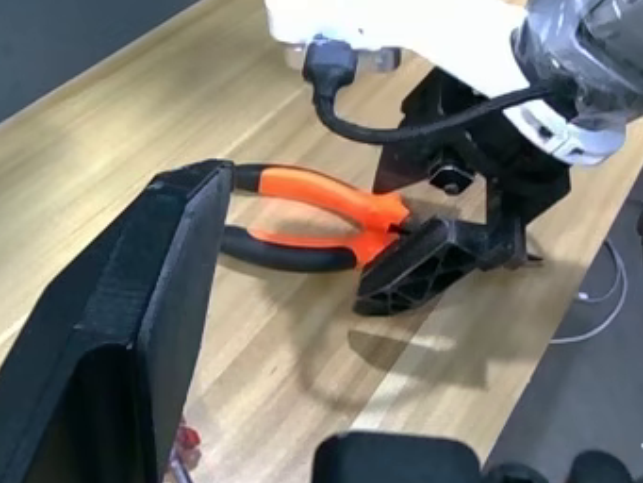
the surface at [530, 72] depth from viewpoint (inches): 10.3
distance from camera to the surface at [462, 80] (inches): 10.8
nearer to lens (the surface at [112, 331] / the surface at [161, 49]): surface at [112, 331]
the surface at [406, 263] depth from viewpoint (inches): 12.8
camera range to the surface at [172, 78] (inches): 18.3
